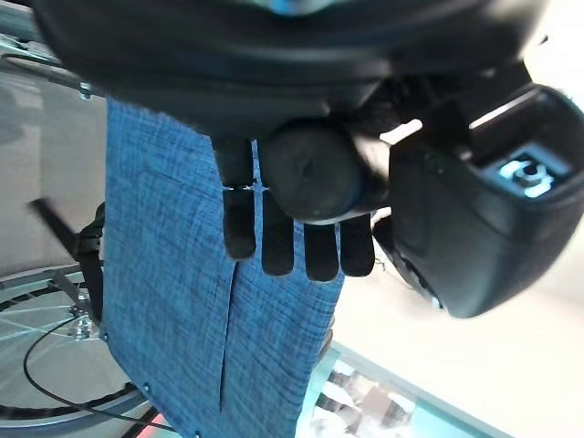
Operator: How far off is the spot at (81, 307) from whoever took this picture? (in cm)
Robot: approx. 57.7 centimetres
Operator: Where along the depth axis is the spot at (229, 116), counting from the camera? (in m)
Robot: approx. 0.061 metres
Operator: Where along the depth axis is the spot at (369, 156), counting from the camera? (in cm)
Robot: approx. 7.2 centimetres
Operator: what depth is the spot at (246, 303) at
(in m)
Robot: approx. 0.288 metres
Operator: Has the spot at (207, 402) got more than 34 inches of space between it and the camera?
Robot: nope
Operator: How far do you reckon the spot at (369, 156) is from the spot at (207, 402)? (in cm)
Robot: approx. 40.0 centimetres
